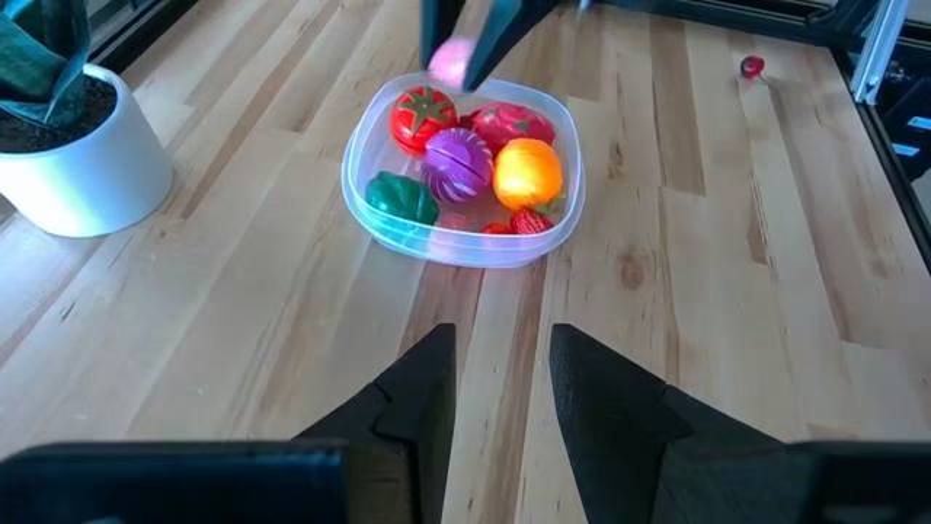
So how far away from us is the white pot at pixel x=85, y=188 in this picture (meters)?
About 0.288 meters.
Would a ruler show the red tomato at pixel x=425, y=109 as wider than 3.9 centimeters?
Yes.
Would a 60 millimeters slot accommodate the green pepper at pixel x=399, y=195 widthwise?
Yes.
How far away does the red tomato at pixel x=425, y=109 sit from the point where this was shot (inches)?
About 13.9 inches.
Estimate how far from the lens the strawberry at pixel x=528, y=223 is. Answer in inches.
About 12.7 inches.
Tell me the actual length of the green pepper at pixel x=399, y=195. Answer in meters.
About 0.050 meters.
